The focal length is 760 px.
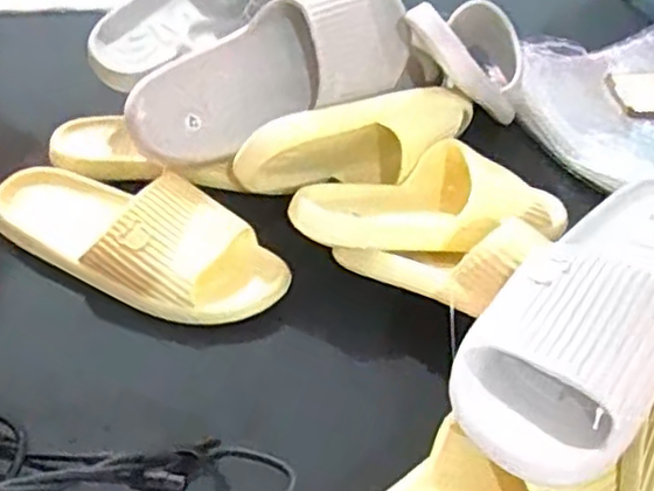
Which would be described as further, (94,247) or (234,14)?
(234,14)

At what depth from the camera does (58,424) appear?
552 millimetres

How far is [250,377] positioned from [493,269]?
200 mm

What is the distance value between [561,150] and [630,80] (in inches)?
6.50

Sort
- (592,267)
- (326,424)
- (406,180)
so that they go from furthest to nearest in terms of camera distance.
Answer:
(406,180) > (326,424) > (592,267)

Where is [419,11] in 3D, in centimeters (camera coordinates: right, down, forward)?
(8.0, -19.8, 67.4)

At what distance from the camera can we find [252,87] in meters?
0.661

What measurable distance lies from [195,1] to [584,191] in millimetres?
439

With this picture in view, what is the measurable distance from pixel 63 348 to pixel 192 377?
0.344ft

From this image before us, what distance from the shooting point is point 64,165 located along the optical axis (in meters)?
0.711

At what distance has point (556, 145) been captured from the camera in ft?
2.664

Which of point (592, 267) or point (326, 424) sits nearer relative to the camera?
point (592, 267)

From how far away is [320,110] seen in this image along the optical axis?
24.78 inches

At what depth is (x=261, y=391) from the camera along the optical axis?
57.3 cm

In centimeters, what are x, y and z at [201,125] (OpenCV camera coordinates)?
(-10.4, -9.7, 64.1)

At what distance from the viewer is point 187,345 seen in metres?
0.590

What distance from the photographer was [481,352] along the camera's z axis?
44.6 cm

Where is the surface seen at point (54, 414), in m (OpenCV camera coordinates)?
(-0.202, 0.126, 0.556)

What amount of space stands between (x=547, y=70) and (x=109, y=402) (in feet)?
1.968

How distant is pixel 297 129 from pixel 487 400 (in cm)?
28.6

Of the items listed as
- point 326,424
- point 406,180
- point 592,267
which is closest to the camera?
point 592,267

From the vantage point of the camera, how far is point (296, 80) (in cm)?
67.6
